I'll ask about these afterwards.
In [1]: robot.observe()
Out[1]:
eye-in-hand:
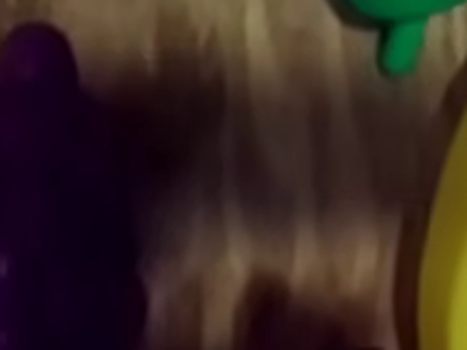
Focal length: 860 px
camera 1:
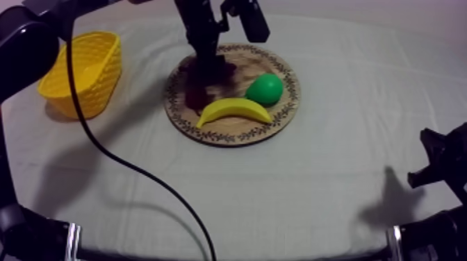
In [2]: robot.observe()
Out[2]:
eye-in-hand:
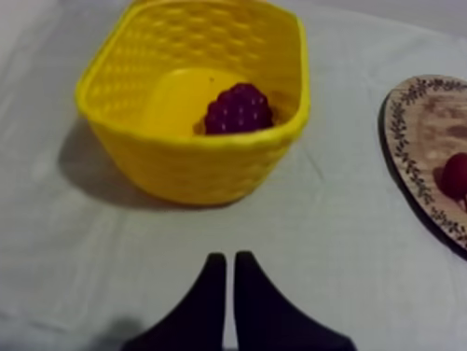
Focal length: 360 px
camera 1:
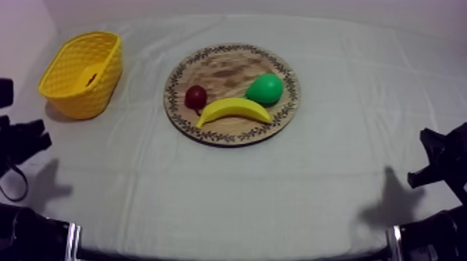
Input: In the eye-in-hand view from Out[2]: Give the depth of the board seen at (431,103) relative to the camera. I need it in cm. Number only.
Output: 44.6
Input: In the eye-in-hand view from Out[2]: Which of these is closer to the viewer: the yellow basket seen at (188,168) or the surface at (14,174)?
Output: yellow basket seen at (188,168)
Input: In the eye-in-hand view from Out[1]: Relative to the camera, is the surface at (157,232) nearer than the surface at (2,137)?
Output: no
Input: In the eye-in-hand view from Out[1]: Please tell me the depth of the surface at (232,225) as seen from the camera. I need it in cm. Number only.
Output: 22.8
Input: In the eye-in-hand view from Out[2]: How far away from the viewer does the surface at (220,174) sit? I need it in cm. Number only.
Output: 28.1
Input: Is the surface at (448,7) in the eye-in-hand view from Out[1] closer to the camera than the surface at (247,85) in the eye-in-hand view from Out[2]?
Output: yes
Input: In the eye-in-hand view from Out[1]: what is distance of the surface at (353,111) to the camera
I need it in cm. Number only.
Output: 22.2
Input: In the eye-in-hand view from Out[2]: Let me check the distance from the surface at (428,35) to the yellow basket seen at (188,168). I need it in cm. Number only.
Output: 56.5
